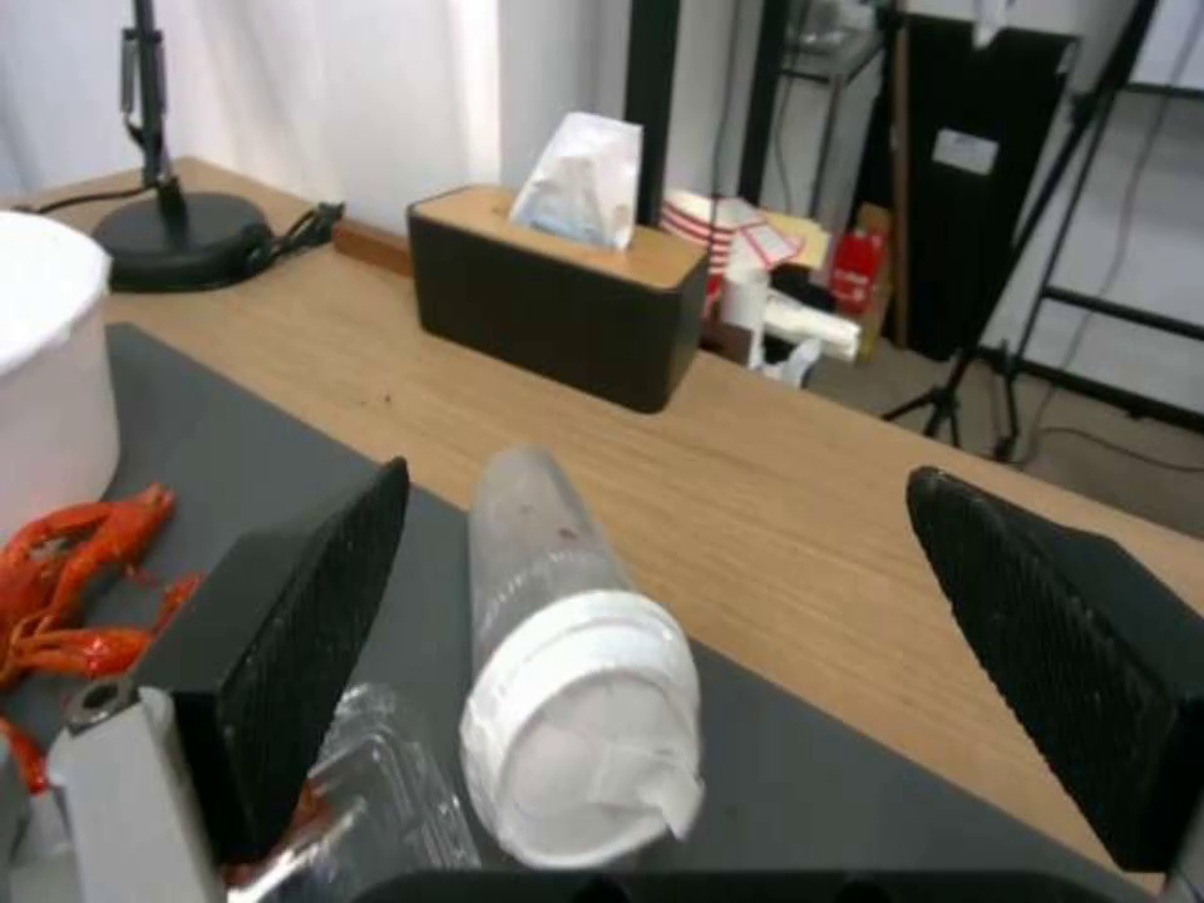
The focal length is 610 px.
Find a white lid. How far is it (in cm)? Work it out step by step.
Location: (578, 725)
Endpoints: (460, 734), (697, 725)
Size in the image = sqrt((697 - 460)^2 + (734 - 725)^2) = 237 px
Real size ≈ 8.4 cm
Depth = focal length * real size / size in the image = 610 * 8.4 / 237 = 21.6 cm
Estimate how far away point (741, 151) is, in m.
1.081
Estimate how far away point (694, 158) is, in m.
0.902
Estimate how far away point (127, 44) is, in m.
0.536
